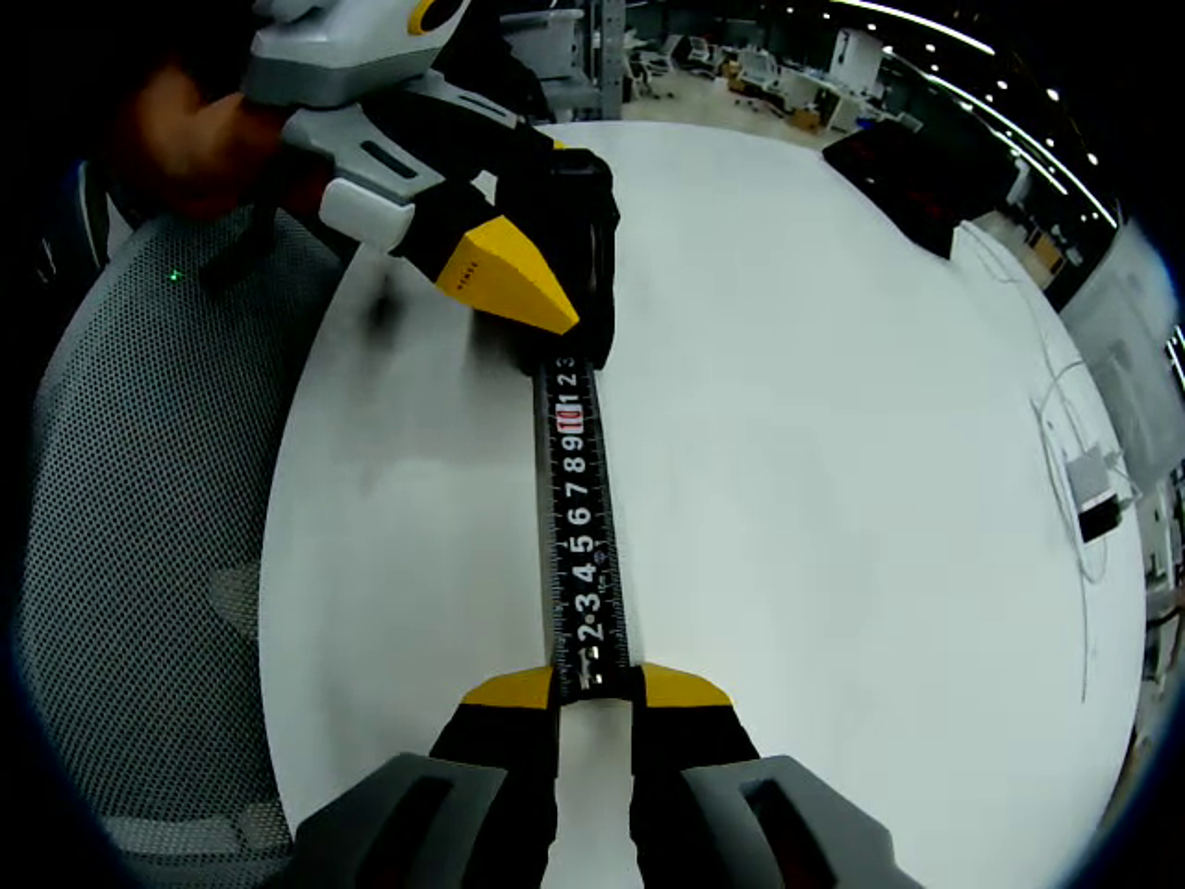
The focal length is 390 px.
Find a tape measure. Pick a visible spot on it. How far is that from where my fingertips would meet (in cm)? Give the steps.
Where the fingertips would meet: at (609, 648), depth ≈ 12.5 cm
Tape measure: at (589, 643), depth ≈ 10.9 cm
Ahead = object depth - fingertip depth = 10.9 - 12.5 = -1.6 cm
Right of the fingertips ≈ -0.6 cm
Down from the fingertips ≈ -1.0 cm
Straight-line distance = √(ahead² + right² + down²) = √((-1.6)² + (-0.6)² + (-1.0)²) = 2.0 cm
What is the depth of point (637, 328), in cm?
17.5
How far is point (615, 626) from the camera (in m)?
0.111
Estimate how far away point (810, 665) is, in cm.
11.9
